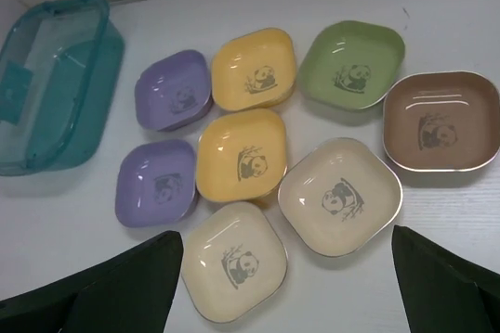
In normalised coordinates running from -1 at the left edge to +1 at the right edge, is the brown plate at pixel (442, 116)'s horizontal coordinate positive or negative? -> Positive
If the brown plate at pixel (442, 116) were pushed sideways toward the image's middle, would it go right or left? -> Left
If an object sitting exactly at the photo's centre swapped places with the beige plate at pixel (339, 196), which way would the beige plate at pixel (339, 196) move, right or left? -> Left
